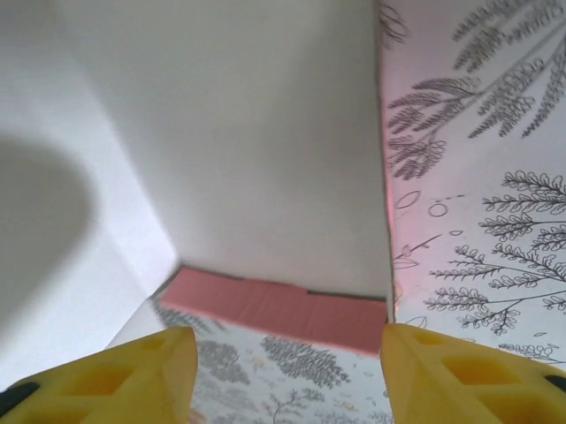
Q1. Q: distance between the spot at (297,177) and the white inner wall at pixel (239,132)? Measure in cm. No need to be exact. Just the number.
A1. 3

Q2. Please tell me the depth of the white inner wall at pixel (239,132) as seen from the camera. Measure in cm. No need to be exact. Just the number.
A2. 14

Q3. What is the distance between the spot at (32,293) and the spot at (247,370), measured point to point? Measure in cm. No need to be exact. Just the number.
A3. 18

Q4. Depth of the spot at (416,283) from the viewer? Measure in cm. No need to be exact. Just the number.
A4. 15

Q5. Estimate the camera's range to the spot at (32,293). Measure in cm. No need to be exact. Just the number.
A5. 15

